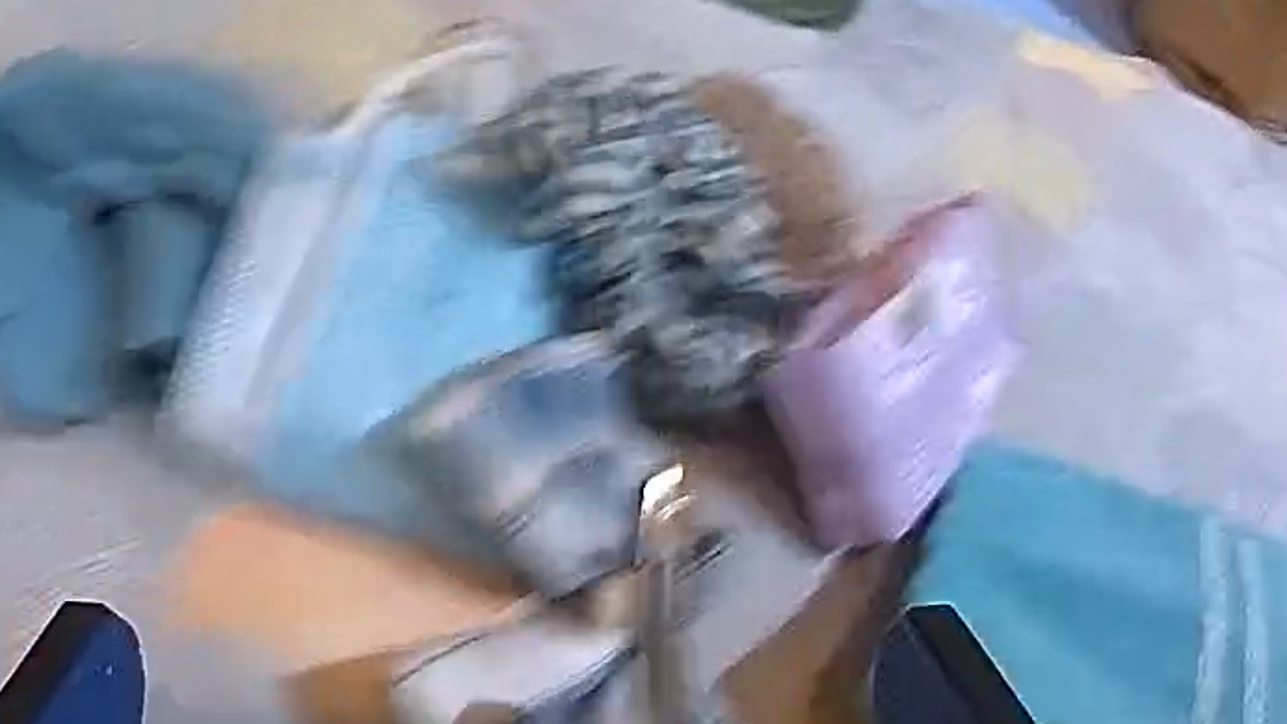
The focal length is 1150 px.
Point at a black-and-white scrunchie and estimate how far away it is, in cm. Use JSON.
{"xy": [644, 226], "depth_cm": 20.0}
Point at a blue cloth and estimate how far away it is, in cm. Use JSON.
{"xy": [67, 226], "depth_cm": 19.4}
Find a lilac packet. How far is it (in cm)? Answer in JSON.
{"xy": [904, 375], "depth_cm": 20.0}
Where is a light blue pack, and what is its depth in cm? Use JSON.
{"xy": [365, 300], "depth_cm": 19.2}
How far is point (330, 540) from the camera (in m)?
0.184
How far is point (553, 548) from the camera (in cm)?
17.5
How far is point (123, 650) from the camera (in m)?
0.105
